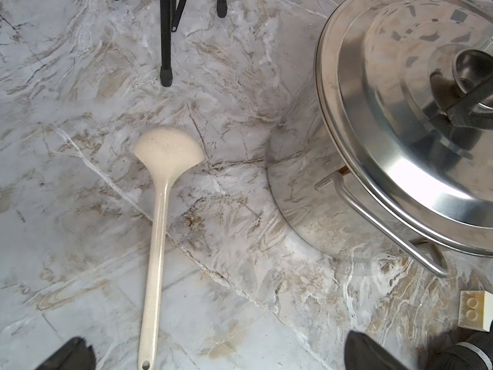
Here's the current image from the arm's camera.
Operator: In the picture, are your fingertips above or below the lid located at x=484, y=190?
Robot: Below
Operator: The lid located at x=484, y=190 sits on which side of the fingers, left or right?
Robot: Right
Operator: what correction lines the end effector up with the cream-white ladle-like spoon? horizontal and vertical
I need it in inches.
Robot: Left: 2.4 in, up: 0.2 in
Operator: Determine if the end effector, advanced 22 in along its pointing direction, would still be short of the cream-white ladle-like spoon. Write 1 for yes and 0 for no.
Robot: 0
